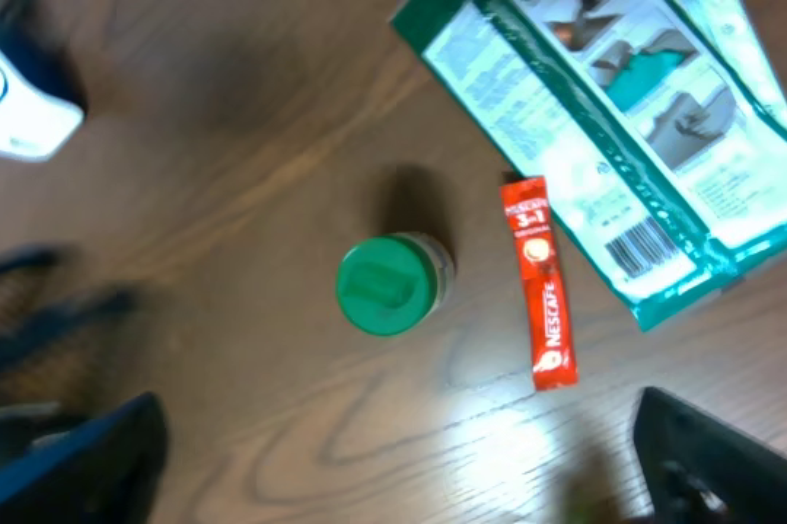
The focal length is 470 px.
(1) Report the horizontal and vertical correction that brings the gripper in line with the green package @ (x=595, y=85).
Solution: Slide 12.9 cm right and 4.8 cm up.
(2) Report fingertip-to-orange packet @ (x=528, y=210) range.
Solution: 27.1 cm.
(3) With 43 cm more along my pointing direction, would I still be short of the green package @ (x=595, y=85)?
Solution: no
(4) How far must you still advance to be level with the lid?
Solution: The lid: 20.2 cm.
